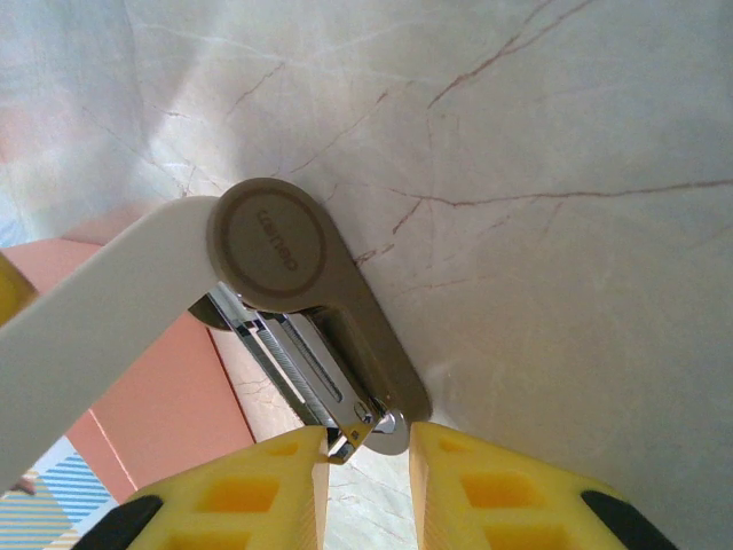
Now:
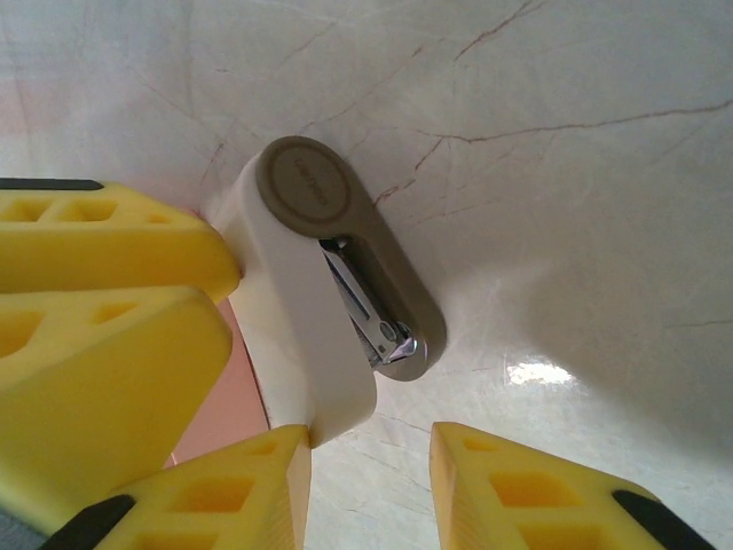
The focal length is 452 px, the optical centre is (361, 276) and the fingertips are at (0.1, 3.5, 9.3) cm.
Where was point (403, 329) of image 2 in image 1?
[381, 407]
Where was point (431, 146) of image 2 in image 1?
[409, 207]
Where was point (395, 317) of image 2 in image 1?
[373, 393]
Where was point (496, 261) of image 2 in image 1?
[497, 344]
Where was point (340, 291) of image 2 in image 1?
[307, 367]
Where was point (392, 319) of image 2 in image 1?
[369, 395]
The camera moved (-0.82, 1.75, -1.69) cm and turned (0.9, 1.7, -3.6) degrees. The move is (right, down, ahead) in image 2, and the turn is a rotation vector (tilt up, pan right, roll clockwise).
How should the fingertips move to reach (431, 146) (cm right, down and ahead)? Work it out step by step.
Match in image 1: (409, 207)
Lens distortion: small
Corrected for the turn = (409, 207) rotated by (-0.9, -1.7, 3.6) degrees = (399, 217)
Disparity in y = 217 - 146 = 71 px
Pixels from centre = 217 - 276 = -59 px
Depth = (focal length × move down - pixels from centre × move ahead) / disparity = (452 × 1.75 - (-59) × (-1.69)) / 71 = (791 - 99.71) / 71 = 691.29 / 71 = 9.7 cm
Right of the camera = (x - centre x) × depth / focal length = (431 - 361) × 9.7 / 452 = 1.5 cm
Down from the camera = (y - centre y) × depth / focal length = (146 - 276) × 9.7 / 452 = -2.8 cm
Offset = (right, down, depth) - fingertips = (1.5, -2.8, 9.7) - (0.1, 3.5, 9.3) = (1.4, -6.3, 0.4) cm
Between the fingers? no
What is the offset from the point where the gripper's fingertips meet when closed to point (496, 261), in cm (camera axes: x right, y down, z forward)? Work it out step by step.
Match in image 1: (497, 344)
Lens distortion: small
Corrected for the turn = (497, 344) rotated by (-0.9, -1.7, 3.6) degrees = (478, 359)
Disparity in y = 359 - 261 = 98 px
Pixels from centre = 359 - 276 = 83 px
Depth = (focal length × move down - pixels from centre × move ahead) / disparity = (452 × 1.75 - 83 × (-1.69)) / 98 = (791 - (-140.27)) / 98 = 931.27 / 98 = 9.5 cm
Right of the camera = (x - centre x) × depth / focal length = (496 - 361) × 9.5 / 452 = 2.8 cm
Down from the camera = (y - centre y) × depth / focal length = (261 - 276) × 9.5 / 452 = -0.3 cm
Offset = (right, down, depth) - fingertips = (2.8, -0.3, 9.5) - (0.1, 3.5, 9.3) = (2.7, -3.8, 0.2) cm
Between the fingers? no
